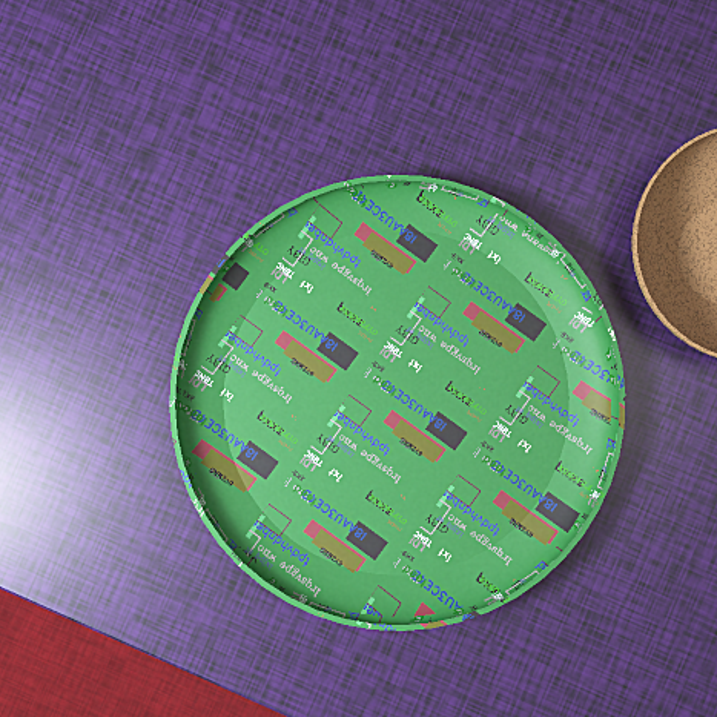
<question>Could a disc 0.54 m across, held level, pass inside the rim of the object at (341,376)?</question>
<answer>no</answer>
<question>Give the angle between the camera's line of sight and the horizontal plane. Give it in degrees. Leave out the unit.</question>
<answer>87</answer>
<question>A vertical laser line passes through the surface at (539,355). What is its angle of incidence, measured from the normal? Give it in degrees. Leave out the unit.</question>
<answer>0</answer>
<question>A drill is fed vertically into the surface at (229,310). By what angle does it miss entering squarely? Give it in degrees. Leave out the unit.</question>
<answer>23</answer>
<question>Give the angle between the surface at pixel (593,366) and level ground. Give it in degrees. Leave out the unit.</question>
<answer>29</answer>
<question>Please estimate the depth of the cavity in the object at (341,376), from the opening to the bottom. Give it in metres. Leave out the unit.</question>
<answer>0.02</answer>
